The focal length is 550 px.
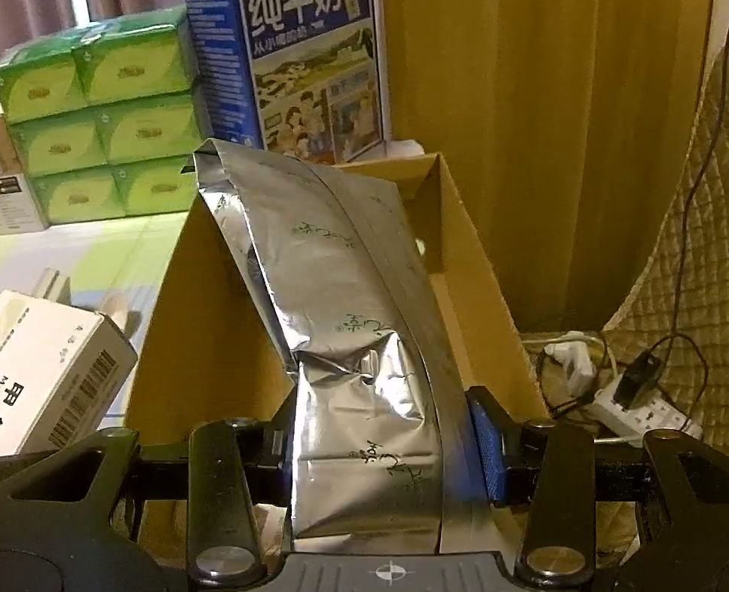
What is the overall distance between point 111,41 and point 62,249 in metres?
0.276

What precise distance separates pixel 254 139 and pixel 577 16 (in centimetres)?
47.3

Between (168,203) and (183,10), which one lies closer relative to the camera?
(183,10)

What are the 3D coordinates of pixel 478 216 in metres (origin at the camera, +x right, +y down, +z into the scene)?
(0.180, -0.125, 0.878)

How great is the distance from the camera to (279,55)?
0.585m

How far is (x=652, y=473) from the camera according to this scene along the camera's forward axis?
0.076 m

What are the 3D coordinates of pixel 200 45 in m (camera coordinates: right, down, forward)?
(-0.187, -0.278, 0.573)

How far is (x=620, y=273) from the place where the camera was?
98.0 centimetres

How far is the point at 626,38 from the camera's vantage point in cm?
69.8

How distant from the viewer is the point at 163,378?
335mm

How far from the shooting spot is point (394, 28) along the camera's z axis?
683 millimetres

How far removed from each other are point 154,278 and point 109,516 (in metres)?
0.568

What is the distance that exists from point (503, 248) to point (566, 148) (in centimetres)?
20.0

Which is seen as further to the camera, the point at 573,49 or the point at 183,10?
the point at 573,49

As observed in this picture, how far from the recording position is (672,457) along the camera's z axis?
0.077 meters

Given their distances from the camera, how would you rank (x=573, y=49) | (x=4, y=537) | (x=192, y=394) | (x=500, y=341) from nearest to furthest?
(x=4, y=537)
(x=500, y=341)
(x=192, y=394)
(x=573, y=49)

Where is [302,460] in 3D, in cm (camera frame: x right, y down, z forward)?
(-1.1, 2.9, 9.5)

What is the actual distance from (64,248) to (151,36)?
0.979 ft

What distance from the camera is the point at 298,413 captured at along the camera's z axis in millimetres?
100

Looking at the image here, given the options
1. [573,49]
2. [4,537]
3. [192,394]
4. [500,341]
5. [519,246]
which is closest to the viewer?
[4,537]

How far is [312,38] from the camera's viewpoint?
610mm

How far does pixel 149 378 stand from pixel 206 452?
25.1cm

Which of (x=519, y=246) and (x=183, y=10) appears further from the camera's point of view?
(x=519, y=246)
